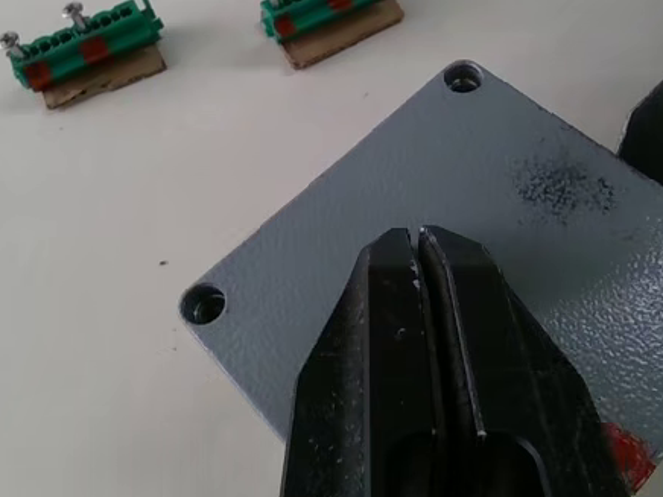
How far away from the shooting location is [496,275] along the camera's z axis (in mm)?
82

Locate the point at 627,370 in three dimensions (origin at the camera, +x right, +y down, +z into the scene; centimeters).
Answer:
(4.8, 2.0, 9.5)

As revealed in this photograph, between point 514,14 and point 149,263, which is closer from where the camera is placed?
point 149,263

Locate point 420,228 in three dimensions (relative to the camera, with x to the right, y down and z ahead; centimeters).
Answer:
(1.5, -0.3, 10.2)

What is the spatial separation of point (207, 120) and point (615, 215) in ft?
0.425

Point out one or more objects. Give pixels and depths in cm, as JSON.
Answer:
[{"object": "grey lid", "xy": [525, 219], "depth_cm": 11.0}]

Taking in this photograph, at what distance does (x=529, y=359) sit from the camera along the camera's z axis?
0.216ft

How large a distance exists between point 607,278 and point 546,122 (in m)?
0.035

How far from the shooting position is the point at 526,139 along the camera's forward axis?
0.381ft

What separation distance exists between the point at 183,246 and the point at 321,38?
0.083 meters

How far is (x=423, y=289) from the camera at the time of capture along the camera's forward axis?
0.079 meters

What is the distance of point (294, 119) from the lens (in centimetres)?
19.0

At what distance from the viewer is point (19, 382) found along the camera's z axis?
16.0 cm

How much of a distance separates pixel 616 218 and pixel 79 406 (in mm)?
134

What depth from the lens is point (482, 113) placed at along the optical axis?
4.65 inches

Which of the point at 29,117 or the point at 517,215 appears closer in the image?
the point at 517,215

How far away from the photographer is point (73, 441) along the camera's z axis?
0.153 m

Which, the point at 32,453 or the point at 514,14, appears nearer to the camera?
the point at 32,453
